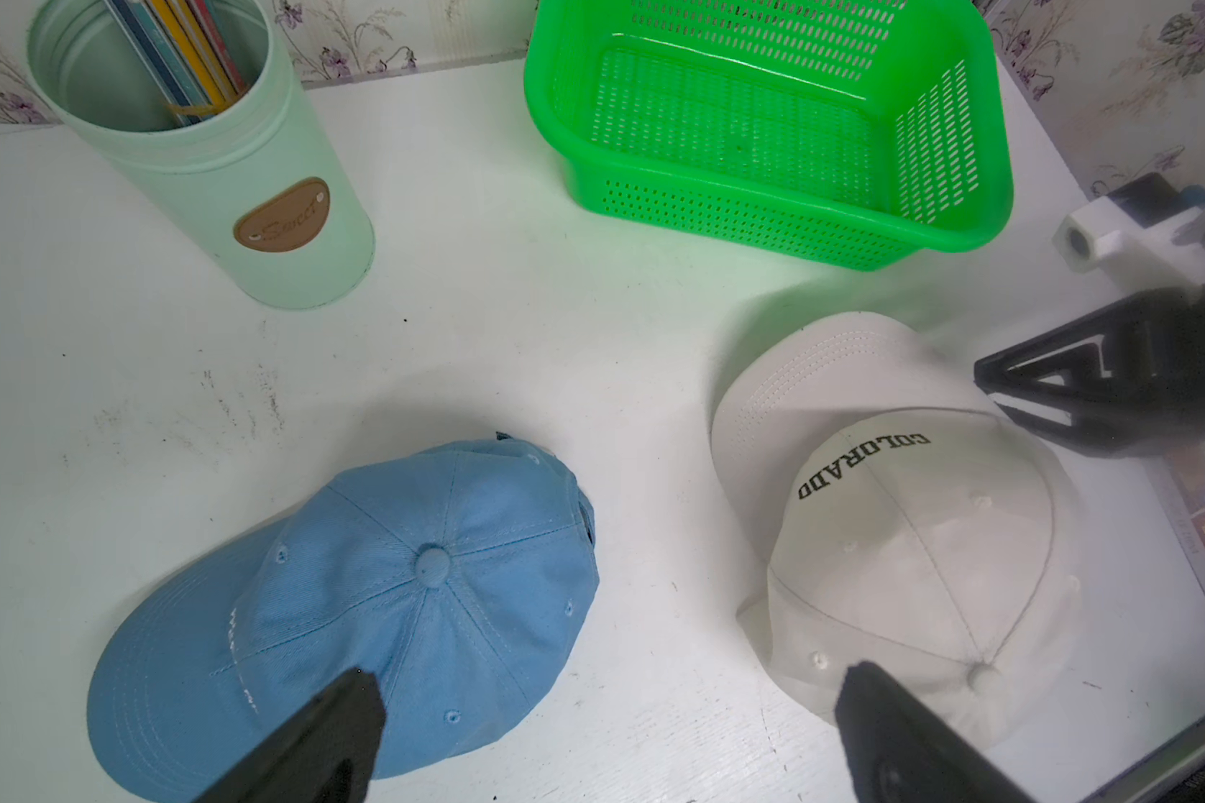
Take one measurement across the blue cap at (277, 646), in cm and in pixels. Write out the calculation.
Actual span ≈ 27.8 cm
Edges: (88, 695), (595, 565)
Apparent span = sqrt((595 - 88)^2 + (695 - 565)^2) = 523 px
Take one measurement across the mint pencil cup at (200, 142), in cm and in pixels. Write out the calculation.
Actual span ≈ 10.1 cm
Edges: (149, 198), (286, 53)
Apparent span = sqrt((286 - 149)^2 + (198 - 53)^2) = 199 px
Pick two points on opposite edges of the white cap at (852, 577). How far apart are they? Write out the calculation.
Actual span ≈ 19.8 cm
Edges: (769, 673), (999, 412)
Apparent span = sqrt((999 - 769)^2 + (673 - 412)^2) = 348 px
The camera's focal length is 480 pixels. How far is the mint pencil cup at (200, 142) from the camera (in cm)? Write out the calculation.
Depth = focal length * actual span / apparent span = 480 * 10.1 / 199 = 24.4 cm
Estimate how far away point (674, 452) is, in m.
0.377
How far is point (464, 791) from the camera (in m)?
0.300
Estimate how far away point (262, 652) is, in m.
0.218
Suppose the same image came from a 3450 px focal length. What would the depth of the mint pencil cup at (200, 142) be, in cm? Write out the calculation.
Depth = focal length * actual span / apparent span = 3450 * 10.1 / 199 = 175.1 cm
